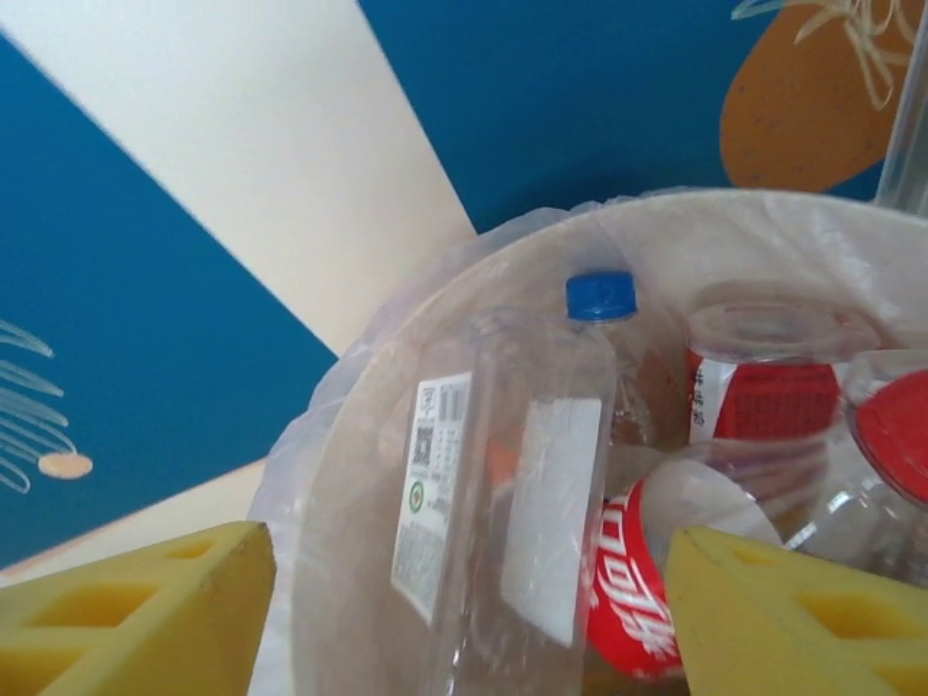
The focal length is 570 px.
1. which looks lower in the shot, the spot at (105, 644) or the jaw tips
the spot at (105, 644)
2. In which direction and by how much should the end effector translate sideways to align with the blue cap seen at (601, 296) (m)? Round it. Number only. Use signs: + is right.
0.06
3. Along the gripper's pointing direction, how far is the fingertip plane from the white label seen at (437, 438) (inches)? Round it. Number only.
4
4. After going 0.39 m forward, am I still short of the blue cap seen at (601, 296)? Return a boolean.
false
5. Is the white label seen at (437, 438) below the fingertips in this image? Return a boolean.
false
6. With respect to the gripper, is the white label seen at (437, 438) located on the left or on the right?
left
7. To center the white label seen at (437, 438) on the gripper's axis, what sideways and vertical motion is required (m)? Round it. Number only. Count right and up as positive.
[-0.01, -0.06]
